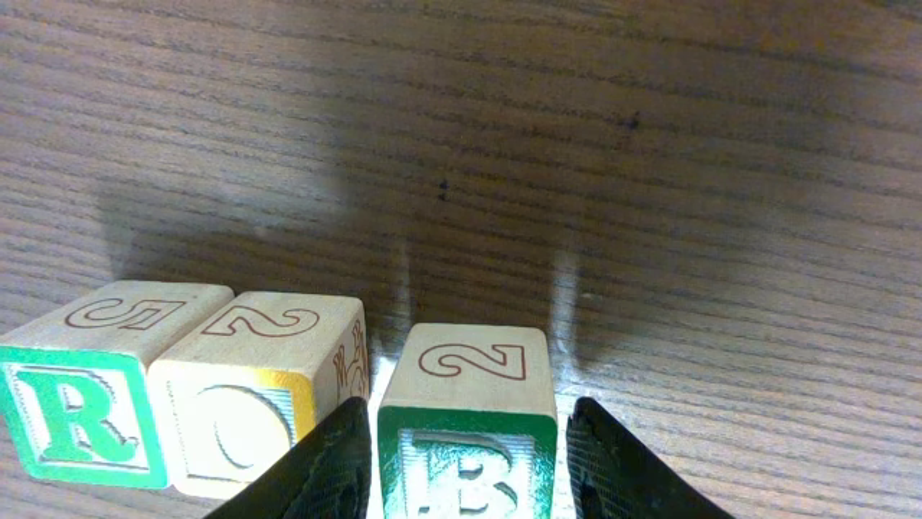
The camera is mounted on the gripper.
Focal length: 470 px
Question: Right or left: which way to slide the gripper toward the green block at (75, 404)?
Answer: Left.

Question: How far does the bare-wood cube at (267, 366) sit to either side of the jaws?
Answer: Left: 0.033 m.

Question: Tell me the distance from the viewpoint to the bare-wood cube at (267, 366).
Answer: 0.080 m.

